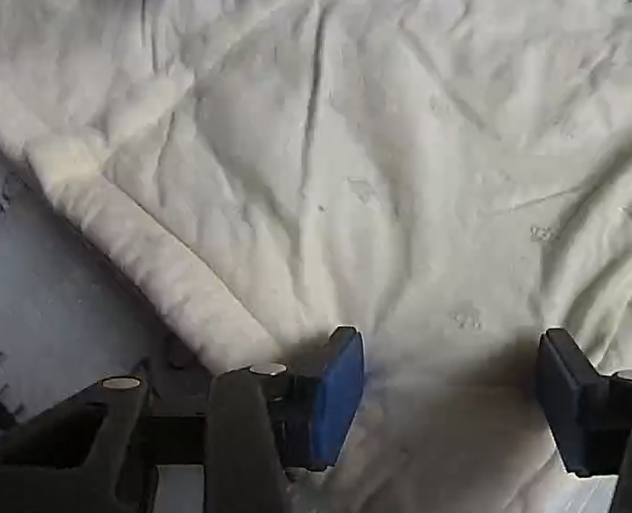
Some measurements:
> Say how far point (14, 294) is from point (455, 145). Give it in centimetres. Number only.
15
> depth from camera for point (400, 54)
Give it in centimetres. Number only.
20
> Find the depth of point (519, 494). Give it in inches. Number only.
5
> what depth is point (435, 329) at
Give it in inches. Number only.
6
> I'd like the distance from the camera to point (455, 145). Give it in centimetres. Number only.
18
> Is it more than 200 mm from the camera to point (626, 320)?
Nope.
